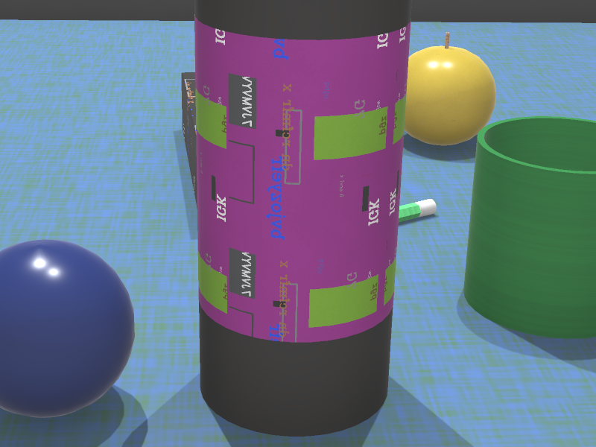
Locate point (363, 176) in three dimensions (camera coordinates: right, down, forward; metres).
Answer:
(0.022, -0.016, 0.375)

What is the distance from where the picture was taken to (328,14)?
34.8 cm

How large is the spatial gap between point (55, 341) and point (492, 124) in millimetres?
238

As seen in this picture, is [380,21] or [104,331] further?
[104,331]

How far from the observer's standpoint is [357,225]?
38.2 centimetres

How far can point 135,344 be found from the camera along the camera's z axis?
0.470 meters

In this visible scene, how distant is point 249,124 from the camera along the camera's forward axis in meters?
0.365

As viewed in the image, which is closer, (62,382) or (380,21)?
(380,21)

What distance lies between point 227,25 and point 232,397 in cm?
14.1

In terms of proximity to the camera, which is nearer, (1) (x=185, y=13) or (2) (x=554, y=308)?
(2) (x=554, y=308)

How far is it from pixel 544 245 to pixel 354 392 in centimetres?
11.7

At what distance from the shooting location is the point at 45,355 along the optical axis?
380mm

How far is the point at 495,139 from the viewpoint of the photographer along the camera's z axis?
1.693 ft

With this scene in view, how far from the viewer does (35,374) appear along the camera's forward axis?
38.2 centimetres

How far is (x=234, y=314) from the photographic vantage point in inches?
15.61

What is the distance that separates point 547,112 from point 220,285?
470mm

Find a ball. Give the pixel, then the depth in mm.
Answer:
[59, 328], 381 mm

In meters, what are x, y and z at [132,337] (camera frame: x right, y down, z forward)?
(-0.062, 0.043, 0.412)
